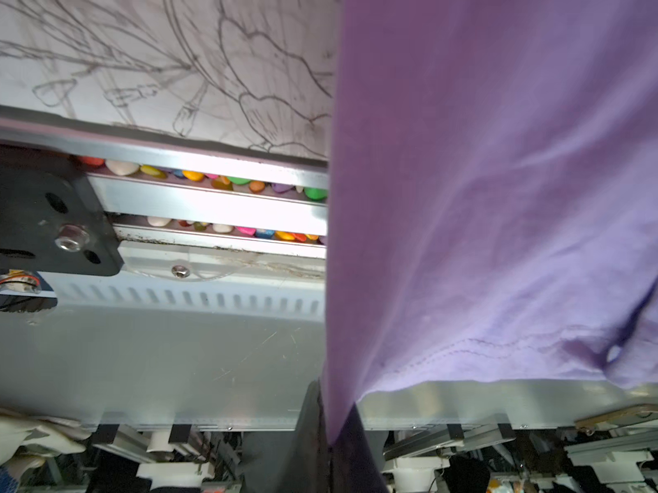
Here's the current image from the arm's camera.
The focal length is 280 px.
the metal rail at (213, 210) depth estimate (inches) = 5
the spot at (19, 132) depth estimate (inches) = 4
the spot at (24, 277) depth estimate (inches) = 5
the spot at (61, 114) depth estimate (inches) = 4
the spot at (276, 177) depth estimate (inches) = 5
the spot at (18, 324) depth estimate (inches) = 8
